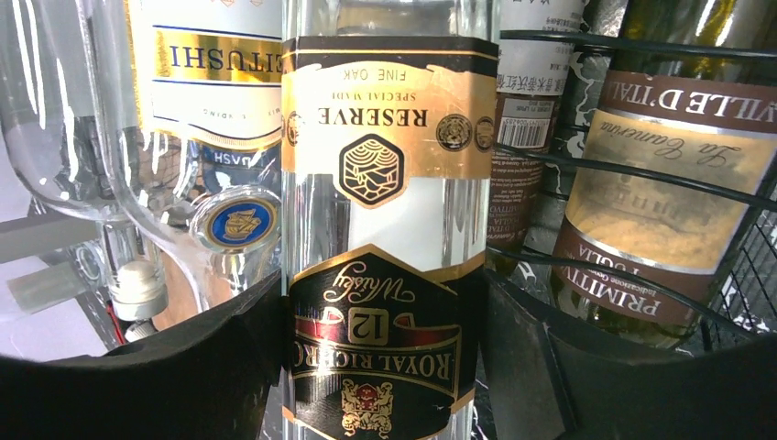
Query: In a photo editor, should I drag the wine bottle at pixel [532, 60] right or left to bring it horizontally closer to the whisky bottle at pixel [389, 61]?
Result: Left
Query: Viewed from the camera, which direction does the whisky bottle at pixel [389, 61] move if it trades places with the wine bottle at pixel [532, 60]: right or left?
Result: Right
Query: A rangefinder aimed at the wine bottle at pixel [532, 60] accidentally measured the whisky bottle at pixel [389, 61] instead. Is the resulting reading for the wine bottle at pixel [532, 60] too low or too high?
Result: Too low
